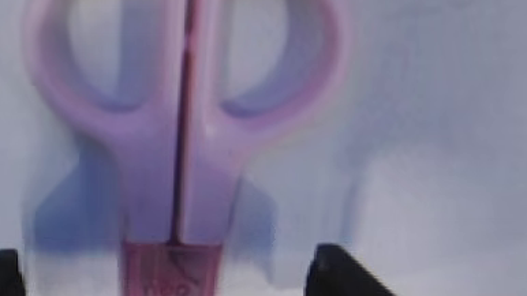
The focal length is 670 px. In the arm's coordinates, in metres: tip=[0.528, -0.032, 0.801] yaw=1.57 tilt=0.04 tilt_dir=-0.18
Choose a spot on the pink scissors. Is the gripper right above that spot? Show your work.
Pink scissors: pixel (180, 165)
Where the gripper would land: (163, 265)
Gap right in the picture ≈ 0.003 m
Gap up in the picture ≈ 0.019 m
Picture right, in the arm's axes = (cos(yaw), sin(yaw)) = (cos(1.57), sin(1.57)) = (0.001, 1.000)
Picture up, in the arm's axes = (-sin(yaw), cos(yaw)) = (-1.000, 0.001)
Move = gap right * picture right + gap up * picture up = 0.003 * (0.001, 1.000) + 0.019 * (-1.000, 0.001) = (-0.019, 0.003) m
Goal = tip + move = (0.528, -0.032) + (-0.019, 0.003) = (0.509, -0.029) m
Length of the move = sqrt((-0.019)^2 + 0.003^2) = 0.019 m
Lined up (within 0.02 m)? 0.019 < 0.02, so yes
